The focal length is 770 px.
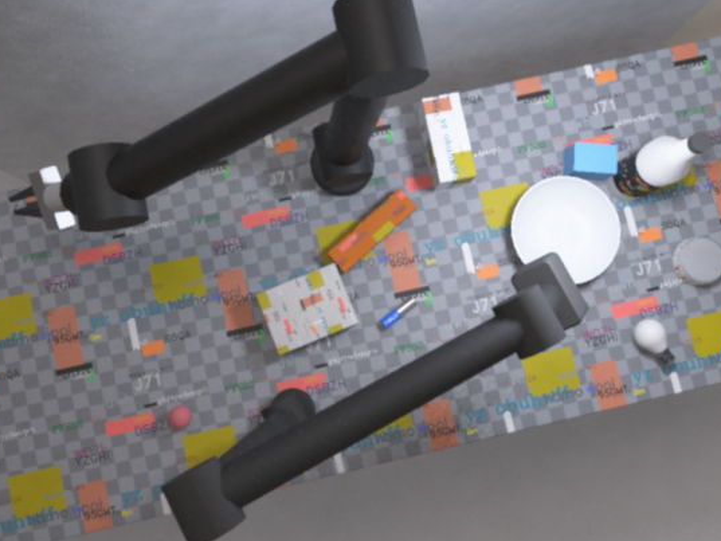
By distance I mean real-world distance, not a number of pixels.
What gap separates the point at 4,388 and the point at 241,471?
78.3 cm

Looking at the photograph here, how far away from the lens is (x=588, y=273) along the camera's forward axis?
53.96 inches

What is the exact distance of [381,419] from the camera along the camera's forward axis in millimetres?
809

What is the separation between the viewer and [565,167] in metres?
1.40

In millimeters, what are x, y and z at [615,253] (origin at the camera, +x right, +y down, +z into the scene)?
(450, -32, 1361)

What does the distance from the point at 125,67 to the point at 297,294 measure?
1.902ft

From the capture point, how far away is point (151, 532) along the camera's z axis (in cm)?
212.6

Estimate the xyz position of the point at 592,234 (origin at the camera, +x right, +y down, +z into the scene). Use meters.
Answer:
(0.423, -0.067, 1.401)

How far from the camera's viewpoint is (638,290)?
1404mm

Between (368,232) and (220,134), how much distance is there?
524mm

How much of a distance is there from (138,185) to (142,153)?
0.04 metres

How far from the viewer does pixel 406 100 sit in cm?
215.0

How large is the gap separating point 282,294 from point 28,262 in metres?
0.47

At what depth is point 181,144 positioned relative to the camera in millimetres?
891

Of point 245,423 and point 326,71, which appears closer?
point 326,71

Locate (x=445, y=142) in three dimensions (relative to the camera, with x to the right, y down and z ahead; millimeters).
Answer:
(147, -222, 1326)

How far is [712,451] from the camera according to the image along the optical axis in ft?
7.17

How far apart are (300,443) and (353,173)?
58.4cm

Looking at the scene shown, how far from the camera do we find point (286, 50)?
1.57 metres
